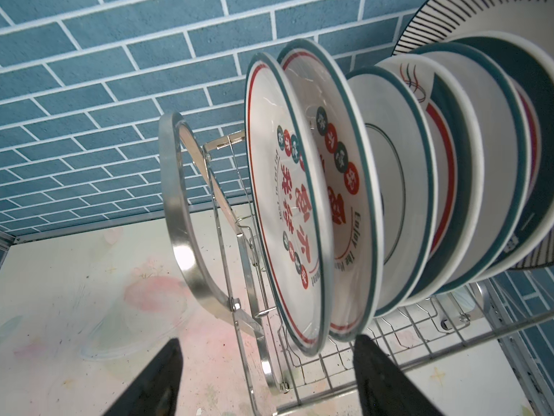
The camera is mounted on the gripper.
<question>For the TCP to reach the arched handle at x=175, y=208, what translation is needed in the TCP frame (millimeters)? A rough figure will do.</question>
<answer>Head 55 millimeters left, 20 millimeters up and 71 millimeters forward.</answer>
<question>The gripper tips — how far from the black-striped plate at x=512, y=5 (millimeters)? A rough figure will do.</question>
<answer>Around 244 millimeters to the black-striped plate at x=512, y=5.</answer>
